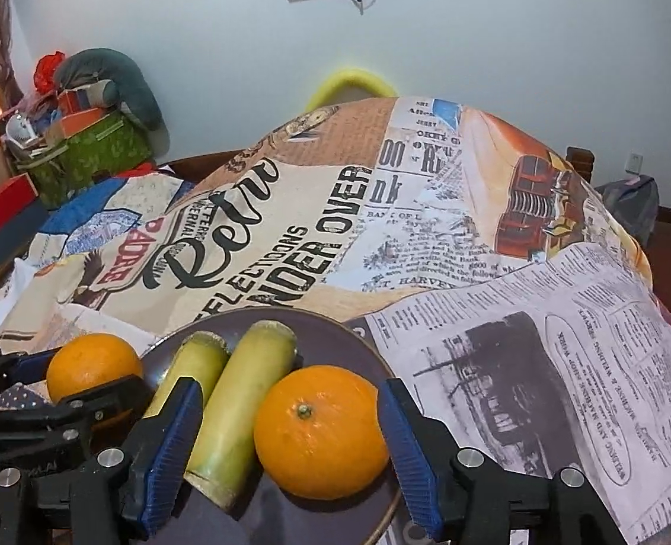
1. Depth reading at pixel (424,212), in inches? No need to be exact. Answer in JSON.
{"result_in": 16}
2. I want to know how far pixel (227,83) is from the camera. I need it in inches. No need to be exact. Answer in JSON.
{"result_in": 53}
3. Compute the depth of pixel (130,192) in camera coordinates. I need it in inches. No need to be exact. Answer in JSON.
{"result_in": 35}
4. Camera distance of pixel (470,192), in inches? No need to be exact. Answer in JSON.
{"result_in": 17}
